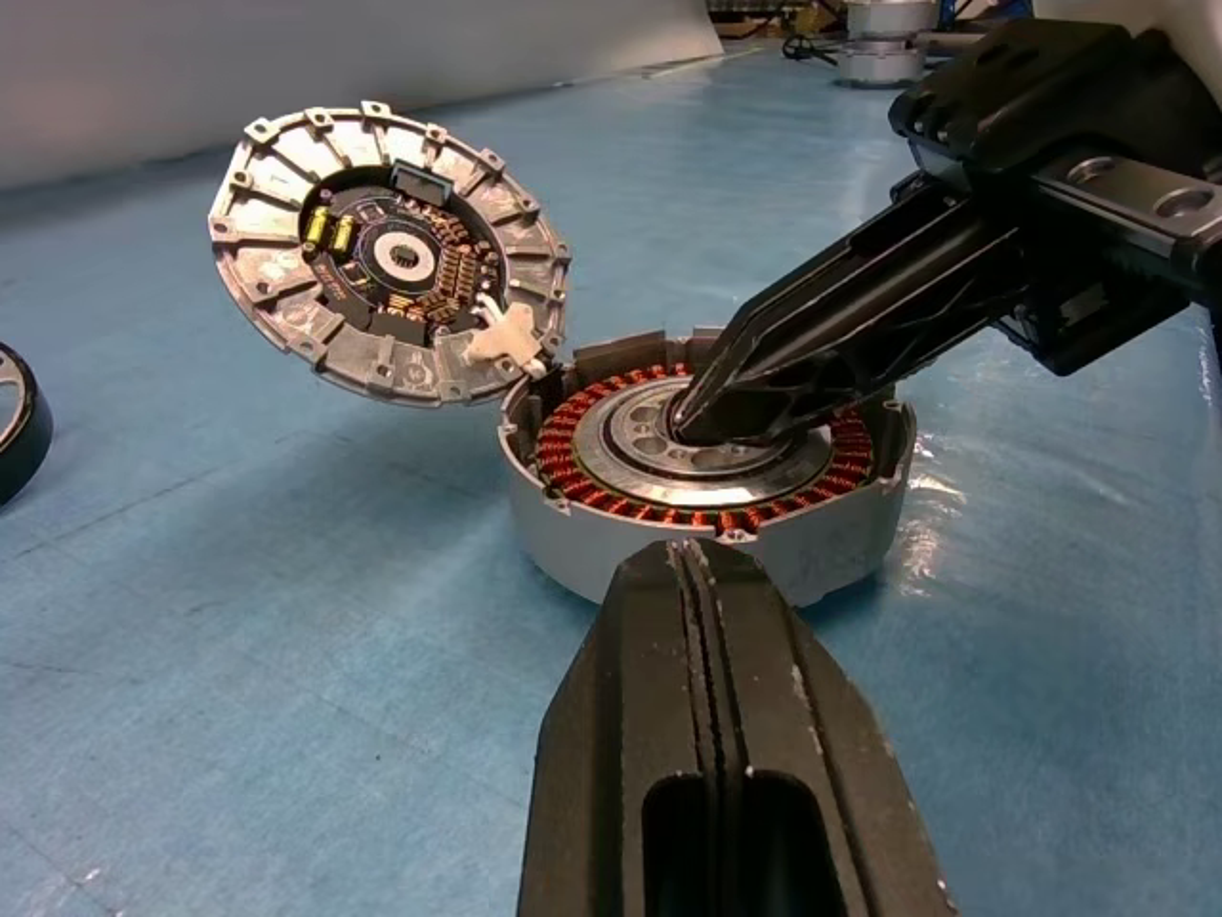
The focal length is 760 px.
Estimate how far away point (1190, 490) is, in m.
0.205
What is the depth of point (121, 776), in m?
0.137
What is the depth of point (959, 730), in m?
0.142
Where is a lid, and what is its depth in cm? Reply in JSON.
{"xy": [384, 249], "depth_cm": 19.4}
